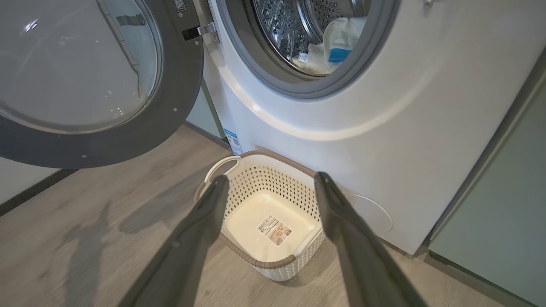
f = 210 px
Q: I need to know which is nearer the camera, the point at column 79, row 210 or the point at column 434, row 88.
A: The point at column 434, row 88 is nearer.
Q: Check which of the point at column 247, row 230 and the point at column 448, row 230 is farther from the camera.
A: The point at column 247, row 230 is further away.
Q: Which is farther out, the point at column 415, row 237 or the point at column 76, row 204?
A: The point at column 76, row 204, by depth.
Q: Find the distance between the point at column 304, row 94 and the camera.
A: Depth: 38 cm.
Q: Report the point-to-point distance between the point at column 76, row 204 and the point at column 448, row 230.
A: approx 111 cm
